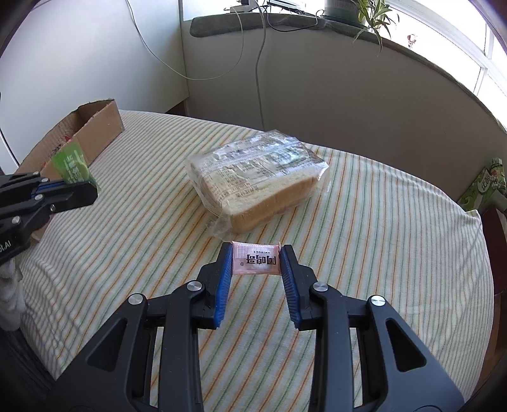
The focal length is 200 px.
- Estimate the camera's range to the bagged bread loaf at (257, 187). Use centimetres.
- approx. 15 cm
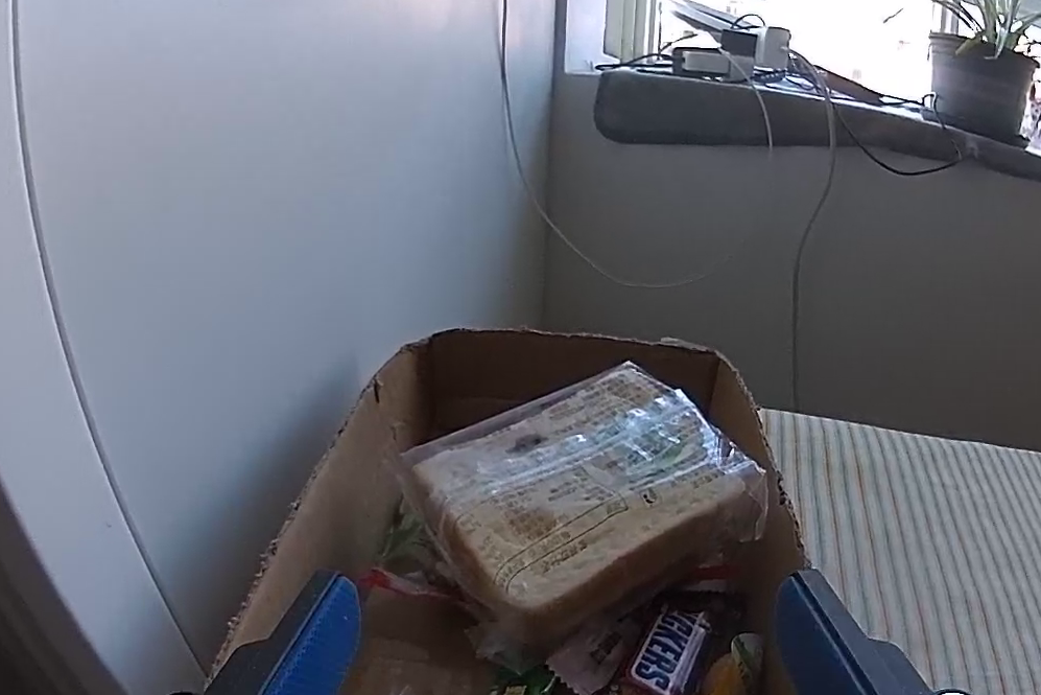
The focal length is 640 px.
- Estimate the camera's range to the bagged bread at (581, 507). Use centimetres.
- approx. 22 cm
